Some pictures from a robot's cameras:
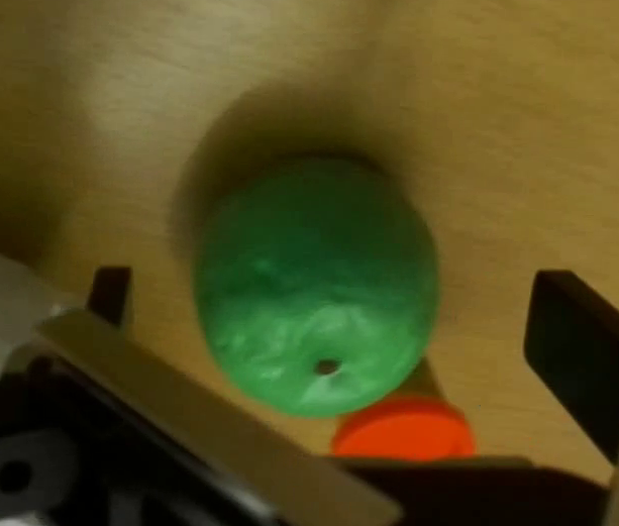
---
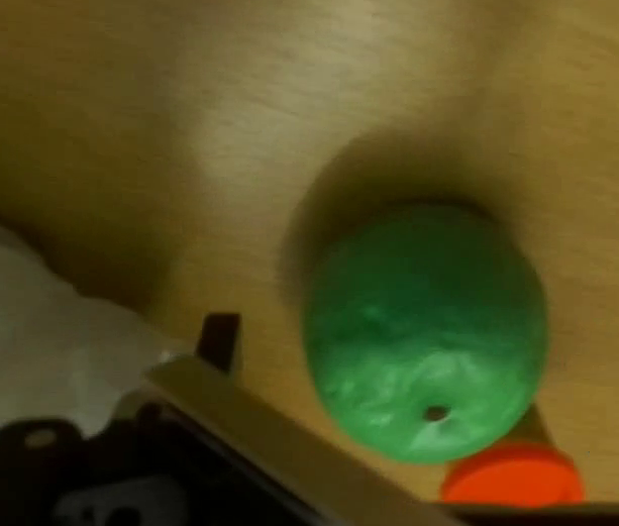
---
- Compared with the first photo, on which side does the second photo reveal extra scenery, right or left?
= left
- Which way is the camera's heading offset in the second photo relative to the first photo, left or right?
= left
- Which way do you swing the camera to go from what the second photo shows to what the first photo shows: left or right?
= right
